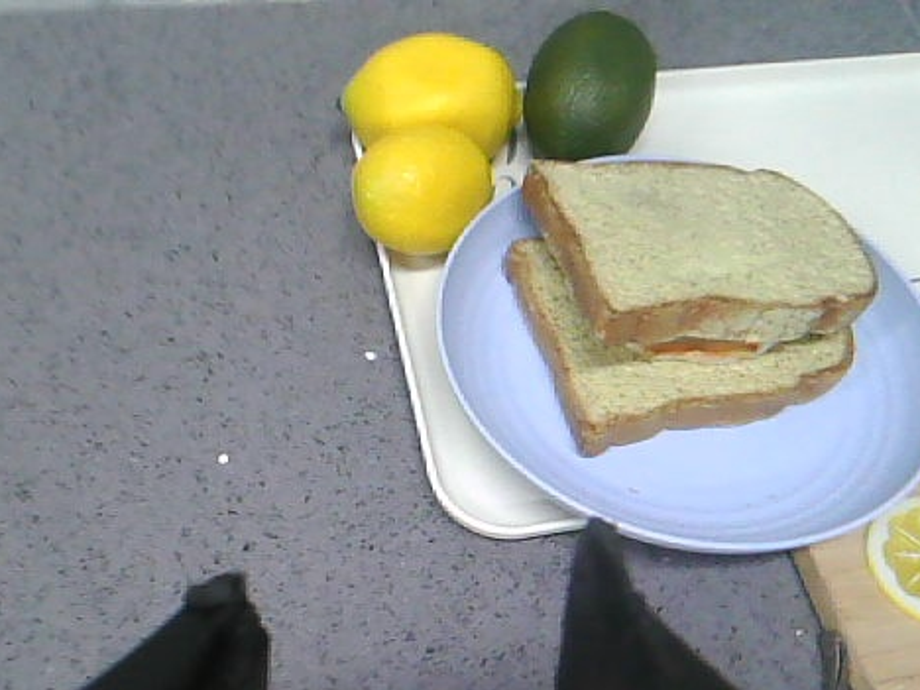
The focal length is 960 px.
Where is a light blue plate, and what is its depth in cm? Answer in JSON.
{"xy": [728, 484], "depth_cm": 41.7}
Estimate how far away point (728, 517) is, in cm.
40.1
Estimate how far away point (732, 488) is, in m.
0.417
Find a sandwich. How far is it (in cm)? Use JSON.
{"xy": [689, 374], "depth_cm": 41.8}
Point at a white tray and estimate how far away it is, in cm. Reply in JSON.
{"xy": [787, 111], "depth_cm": 56.0}
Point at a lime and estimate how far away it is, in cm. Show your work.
Position in the image: (590, 83)
Edges: (528, 78), (653, 94)
Apparent span = √((653 − 528)² + (94 − 78)²) = 126 px
Real span ≈ 6.3 cm
Distance = focal length × real span / apparent span = 960 × 6.3 / 126 = 48.0 cm
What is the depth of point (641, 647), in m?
0.101
